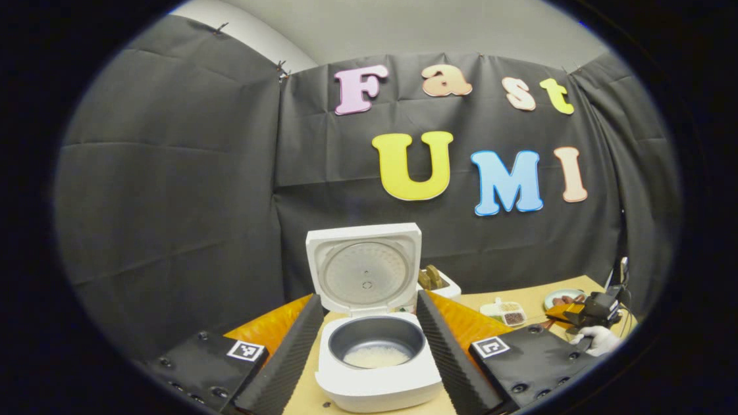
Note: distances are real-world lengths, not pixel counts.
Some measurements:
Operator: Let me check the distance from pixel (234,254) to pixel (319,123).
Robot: My estimate is 82.4cm.
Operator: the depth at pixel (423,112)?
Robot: It's about 87.6cm away.
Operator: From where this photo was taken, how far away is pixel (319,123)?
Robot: 98.4cm.
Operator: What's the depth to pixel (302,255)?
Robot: The depth is 99.5cm.
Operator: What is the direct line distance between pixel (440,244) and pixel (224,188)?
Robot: Roughly 96.9cm.
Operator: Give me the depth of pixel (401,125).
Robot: I'd estimate 90.0cm.
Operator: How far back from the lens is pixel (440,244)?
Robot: Around 88.6cm.
